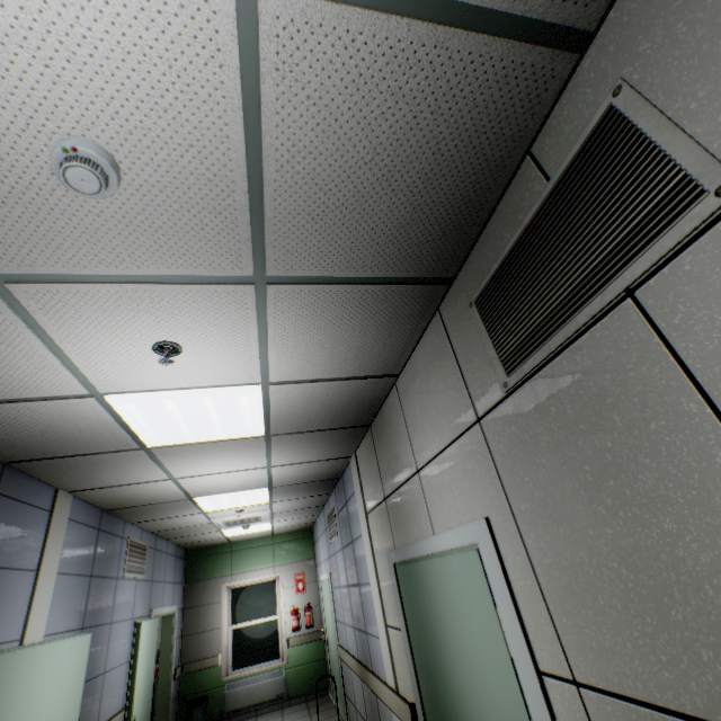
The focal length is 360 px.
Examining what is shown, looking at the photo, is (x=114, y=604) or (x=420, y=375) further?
(x=114, y=604)

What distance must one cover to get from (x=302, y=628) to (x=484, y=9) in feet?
33.6

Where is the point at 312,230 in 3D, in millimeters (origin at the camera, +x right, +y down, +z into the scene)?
(-195, -530, 1469)

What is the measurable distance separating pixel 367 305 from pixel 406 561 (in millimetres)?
2113

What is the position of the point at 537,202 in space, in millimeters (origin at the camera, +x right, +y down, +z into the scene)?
(646, -577, 1313)

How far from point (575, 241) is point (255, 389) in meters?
2.05

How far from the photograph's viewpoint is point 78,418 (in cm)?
242

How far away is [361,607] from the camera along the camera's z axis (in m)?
4.44

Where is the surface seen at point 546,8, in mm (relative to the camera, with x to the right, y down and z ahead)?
(511, -965, 988)

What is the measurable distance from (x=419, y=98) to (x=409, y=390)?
1813 millimetres

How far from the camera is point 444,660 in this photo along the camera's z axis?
225cm

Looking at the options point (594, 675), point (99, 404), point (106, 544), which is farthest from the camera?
point (106, 544)

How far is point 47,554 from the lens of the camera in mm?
3258

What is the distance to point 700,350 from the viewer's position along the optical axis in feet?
2.83

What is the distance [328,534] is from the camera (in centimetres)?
672

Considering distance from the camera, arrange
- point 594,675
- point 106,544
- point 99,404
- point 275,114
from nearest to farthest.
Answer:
point 275,114 → point 594,675 → point 99,404 → point 106,544

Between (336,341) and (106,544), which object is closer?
(336,341)

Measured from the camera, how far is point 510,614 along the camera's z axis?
1.57 m

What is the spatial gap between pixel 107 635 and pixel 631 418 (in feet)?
19.8

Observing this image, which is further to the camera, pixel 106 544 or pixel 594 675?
pixel 106 544

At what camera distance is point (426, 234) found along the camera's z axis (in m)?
1.60

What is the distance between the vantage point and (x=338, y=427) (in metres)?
3.45

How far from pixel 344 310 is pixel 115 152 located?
1.13 metres
